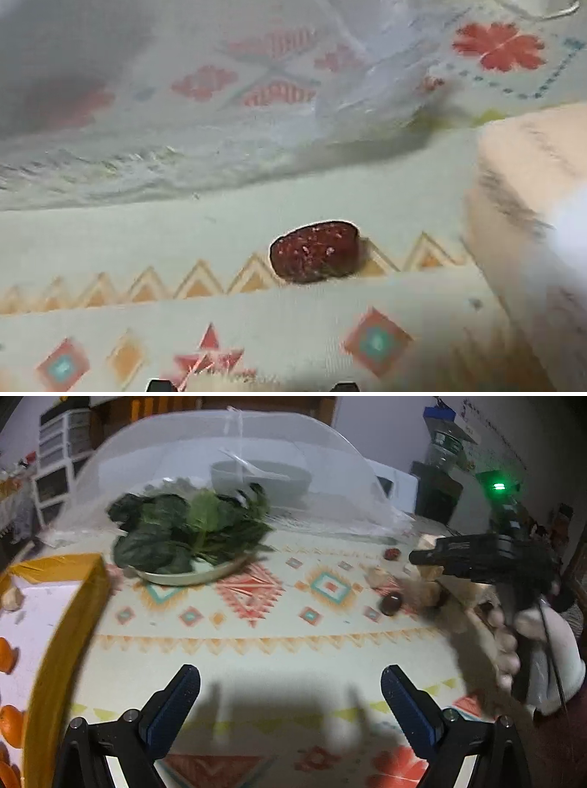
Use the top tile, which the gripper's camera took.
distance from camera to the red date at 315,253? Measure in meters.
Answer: 0.176 m
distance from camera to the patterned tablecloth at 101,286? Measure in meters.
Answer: 0.209 m
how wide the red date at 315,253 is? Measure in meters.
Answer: 0.021 m
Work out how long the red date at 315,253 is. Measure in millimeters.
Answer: 33 mm
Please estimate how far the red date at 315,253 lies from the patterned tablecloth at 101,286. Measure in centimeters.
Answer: 8.9 cm
